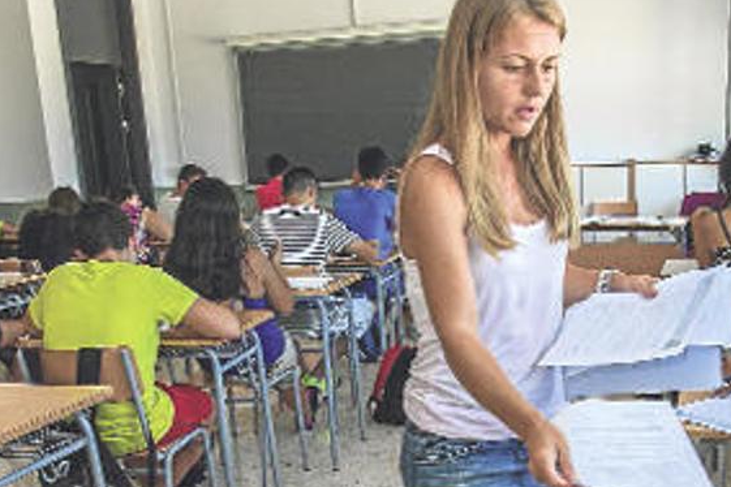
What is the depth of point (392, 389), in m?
3.984
